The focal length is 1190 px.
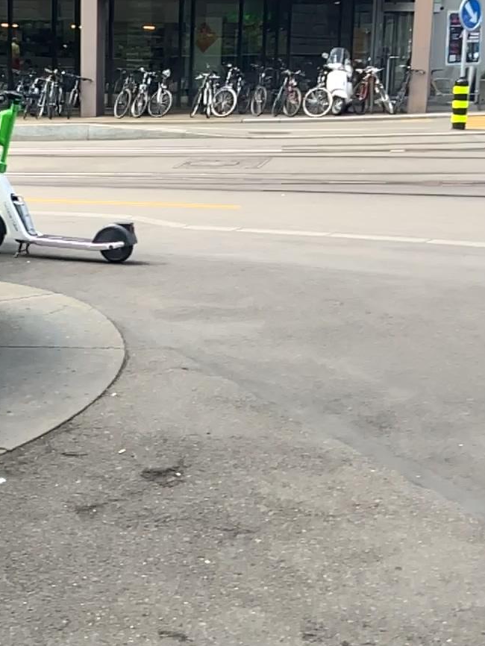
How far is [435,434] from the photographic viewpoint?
458 centimetres

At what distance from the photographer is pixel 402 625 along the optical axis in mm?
3125

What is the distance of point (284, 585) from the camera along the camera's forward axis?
10.9 ft

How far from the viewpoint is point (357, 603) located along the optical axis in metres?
3.24

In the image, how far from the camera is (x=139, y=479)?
4032mm

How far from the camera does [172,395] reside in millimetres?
4920
